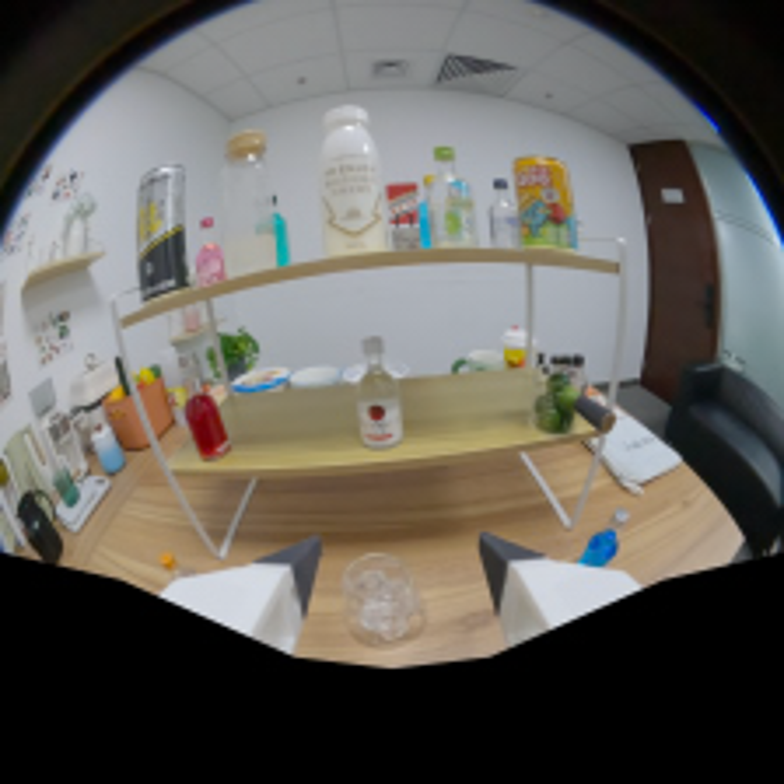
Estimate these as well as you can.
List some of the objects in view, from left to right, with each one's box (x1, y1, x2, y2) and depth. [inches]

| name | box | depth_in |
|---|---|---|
| two-tier wooden shelf | [112, 238, 626, 556] | 12.7 |
| yellow beverage can | [168, 385, 189, 406] | 26.2 |
| red liquid bottle | [186, 378, 231, 462] | 10.3 |
| pink bottle | [196, 217, 228, 287] | 11.8 |
| glass jar with cork lid | [220, 130, 276, 276] | 8.1 |
| white bottle | [322, 105, 388, 256] | 7.4 |
| clear glass cup | [343, 553, 424, 648] | 8.5 |
| white bottle | [357, 336, 402, 448] | 10.1 |
| white bottle | [490, 178, 522, 248] | 11.6 |
| yellow beverage can | [504, 346, 525, 368] | 27.3 |
| yellow beverage can | [514, 158, 578, 248] | 7.7 |

